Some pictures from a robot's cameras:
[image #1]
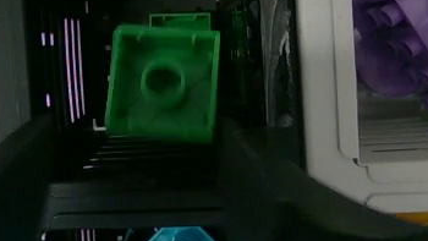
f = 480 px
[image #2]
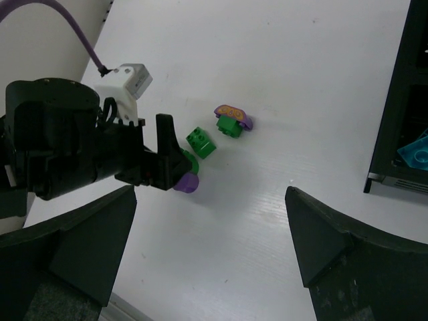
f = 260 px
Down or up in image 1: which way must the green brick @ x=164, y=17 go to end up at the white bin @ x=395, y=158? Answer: down
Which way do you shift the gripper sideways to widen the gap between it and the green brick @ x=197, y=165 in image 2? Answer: right
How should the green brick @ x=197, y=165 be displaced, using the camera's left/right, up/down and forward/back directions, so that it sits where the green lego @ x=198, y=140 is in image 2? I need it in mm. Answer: right by 3 mm, up by 44 mm and back by 6 mm
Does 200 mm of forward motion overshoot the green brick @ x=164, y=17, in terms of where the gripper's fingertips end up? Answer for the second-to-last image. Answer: yep
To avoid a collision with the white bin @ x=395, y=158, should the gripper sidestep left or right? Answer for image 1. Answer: left
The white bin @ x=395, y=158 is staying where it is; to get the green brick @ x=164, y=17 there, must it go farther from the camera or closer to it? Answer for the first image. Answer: closer
